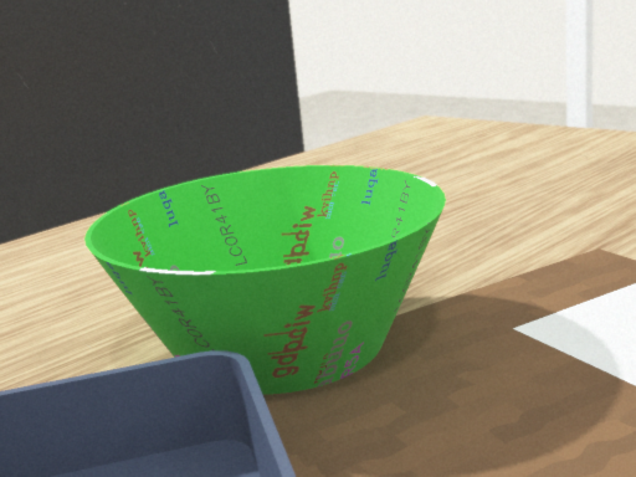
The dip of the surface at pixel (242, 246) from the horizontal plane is 64 deg.
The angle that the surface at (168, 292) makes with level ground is 65 deg.
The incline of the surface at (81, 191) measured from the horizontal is 90 deg.
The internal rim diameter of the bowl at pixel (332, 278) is 5 inches.
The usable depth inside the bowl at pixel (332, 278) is 2 inches.
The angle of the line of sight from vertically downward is 72 deg.
